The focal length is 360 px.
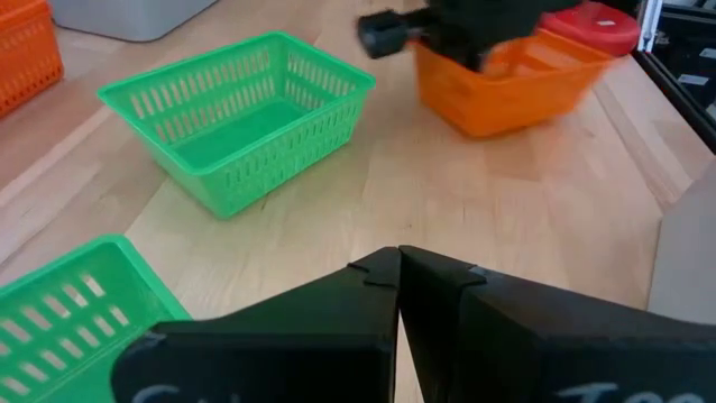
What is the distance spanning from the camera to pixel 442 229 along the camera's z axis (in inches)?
9.81

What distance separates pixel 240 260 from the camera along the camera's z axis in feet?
0.704

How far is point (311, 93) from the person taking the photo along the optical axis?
12.52 inches

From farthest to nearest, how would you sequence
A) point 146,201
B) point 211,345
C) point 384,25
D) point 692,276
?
point 384,25
point 146,201
point 692,276
point 211,345

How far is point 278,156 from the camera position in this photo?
9.56 inches

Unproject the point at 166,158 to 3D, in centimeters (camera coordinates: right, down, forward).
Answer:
(-11.7, -2.6, 22.1)

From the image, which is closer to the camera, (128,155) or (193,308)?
(193,308)

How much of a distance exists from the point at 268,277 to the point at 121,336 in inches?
2.94

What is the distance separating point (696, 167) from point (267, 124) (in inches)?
15.25

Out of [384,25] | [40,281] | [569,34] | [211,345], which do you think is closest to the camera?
[211,345]

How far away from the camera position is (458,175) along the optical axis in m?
0.292

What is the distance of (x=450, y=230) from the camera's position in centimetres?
24.9

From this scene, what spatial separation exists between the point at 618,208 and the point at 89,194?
0.387 meters

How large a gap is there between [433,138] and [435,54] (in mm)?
70

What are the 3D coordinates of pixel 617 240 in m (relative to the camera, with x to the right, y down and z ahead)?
(0.189, 0.029, 0.259)

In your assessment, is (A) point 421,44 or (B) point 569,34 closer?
(A) point 421,44

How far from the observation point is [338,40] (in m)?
0.456

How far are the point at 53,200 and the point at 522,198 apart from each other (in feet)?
1.077

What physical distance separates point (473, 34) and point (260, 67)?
0.578ft

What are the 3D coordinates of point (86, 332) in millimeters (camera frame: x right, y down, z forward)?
(-123, 59, 163)

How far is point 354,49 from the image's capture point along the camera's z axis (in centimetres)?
44.5

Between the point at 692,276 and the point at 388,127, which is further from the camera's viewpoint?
the point at 388,127

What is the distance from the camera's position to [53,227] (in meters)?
0.219
